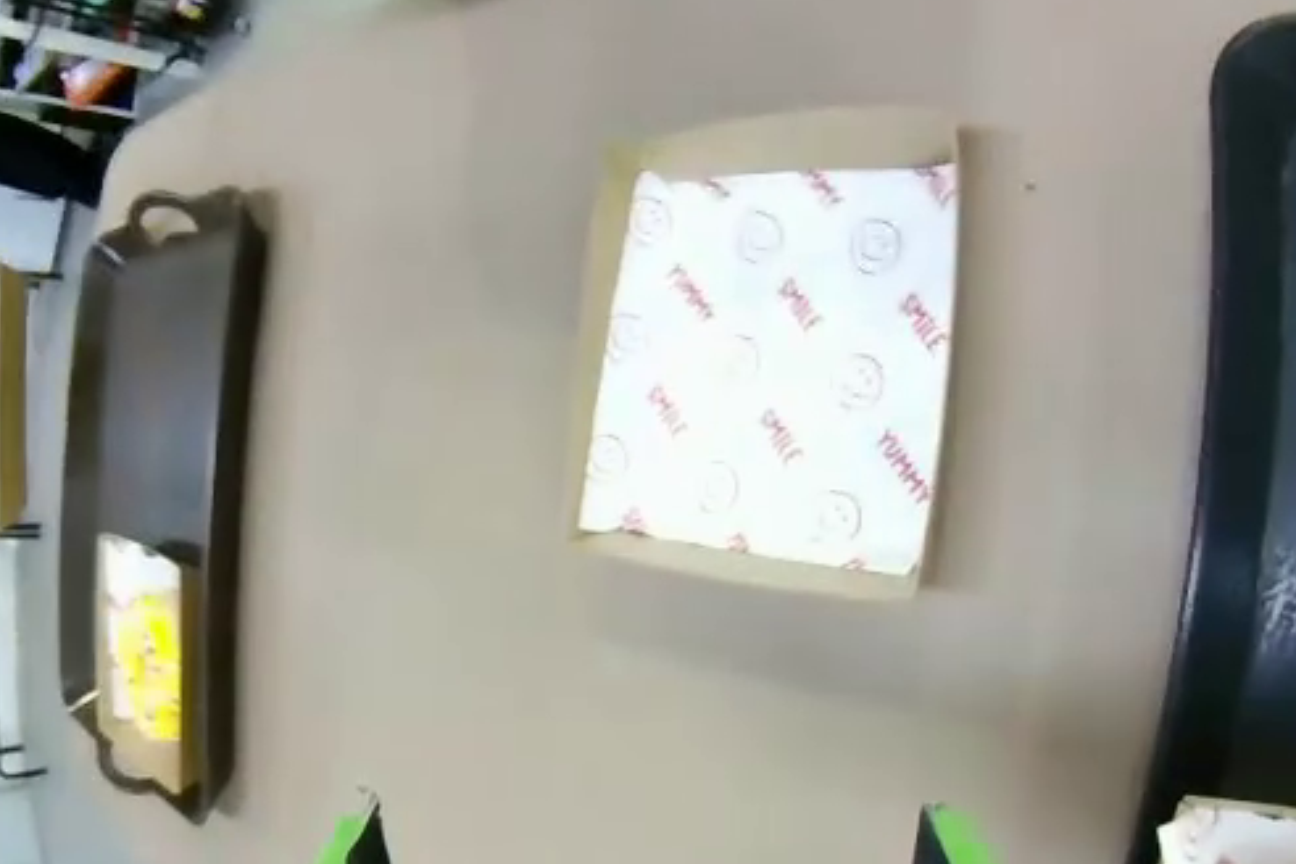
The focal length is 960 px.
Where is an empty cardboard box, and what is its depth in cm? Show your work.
Position in the image: (767, 354)
Edges: (747, 584), (786, 114)
Size in the image = √((786 − 747)² + (584 − 114)²) = 472 px
Actual size ≈ 15.9 cm
Depth = focal length × actual size / size in the image = 960 × 15.9 / 472 = 32.3 cm
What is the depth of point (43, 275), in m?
3.246
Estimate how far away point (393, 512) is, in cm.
43.8
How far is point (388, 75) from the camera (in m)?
0.443
